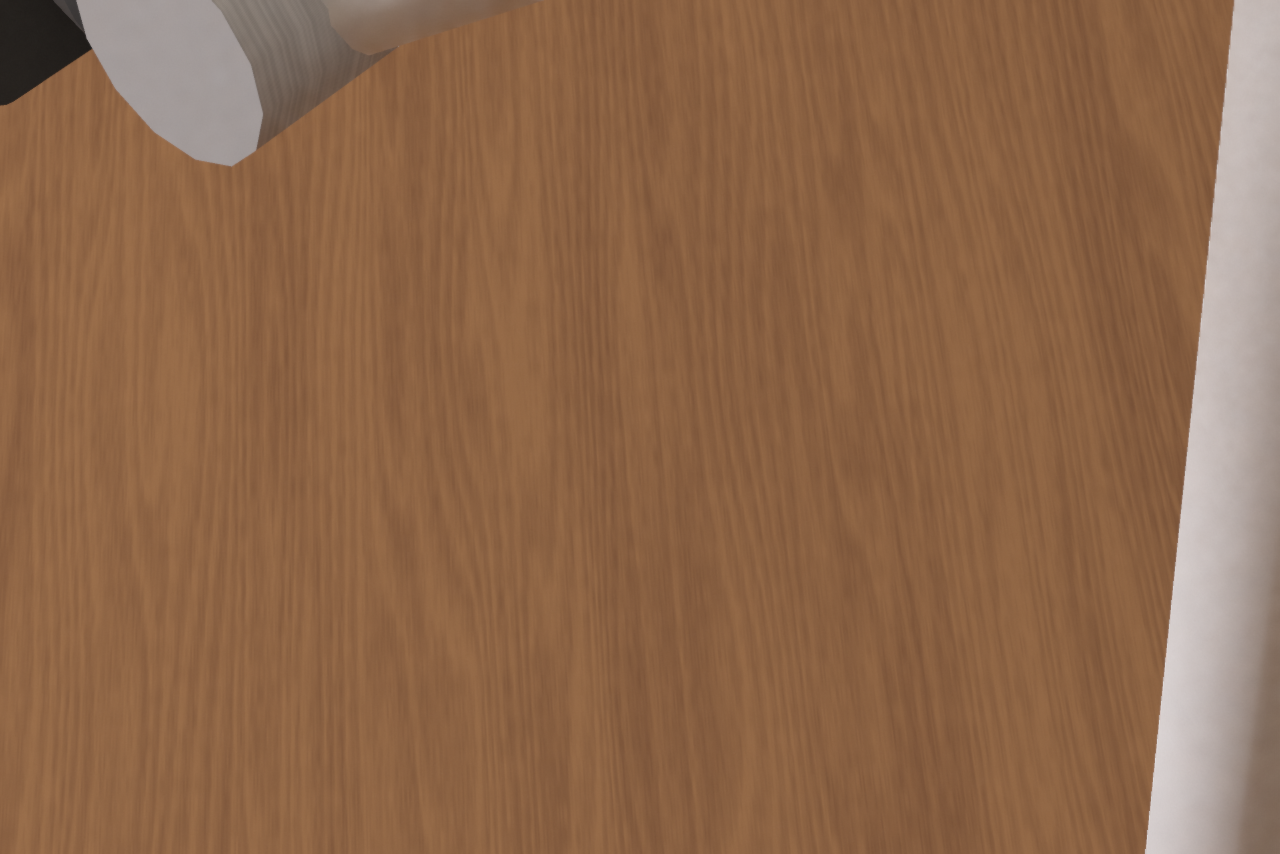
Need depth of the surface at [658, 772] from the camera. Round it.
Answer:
1.3m
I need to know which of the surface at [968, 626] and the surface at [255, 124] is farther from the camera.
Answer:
the surface at [968, 626]
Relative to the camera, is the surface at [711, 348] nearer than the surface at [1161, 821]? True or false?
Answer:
false
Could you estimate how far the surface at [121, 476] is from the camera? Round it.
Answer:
1.3m
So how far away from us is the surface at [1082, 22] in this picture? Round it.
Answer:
1.5m
